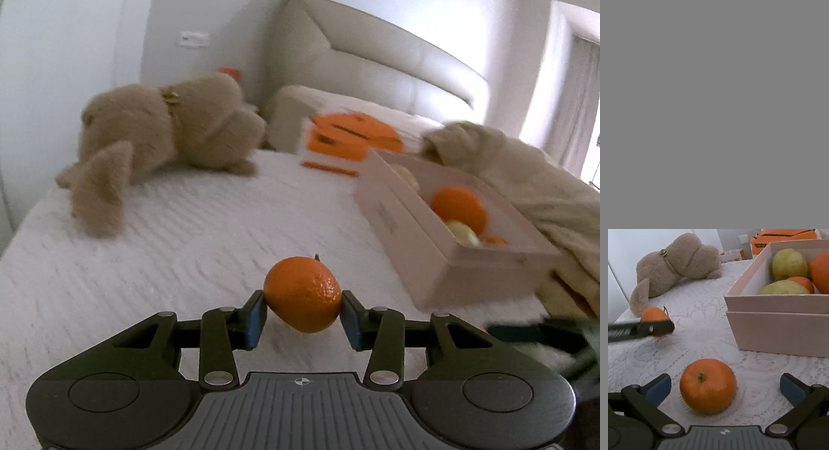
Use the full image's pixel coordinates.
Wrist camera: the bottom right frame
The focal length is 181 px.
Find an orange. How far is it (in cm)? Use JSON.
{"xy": [708, 385], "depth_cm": 12.6}
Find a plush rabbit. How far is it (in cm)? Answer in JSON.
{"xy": [679, 266], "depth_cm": 38.2}
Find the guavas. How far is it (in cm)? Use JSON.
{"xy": [789, 264], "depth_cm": 23.9}
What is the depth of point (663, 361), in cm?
22.2
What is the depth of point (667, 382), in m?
0.13
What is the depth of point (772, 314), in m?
0.15
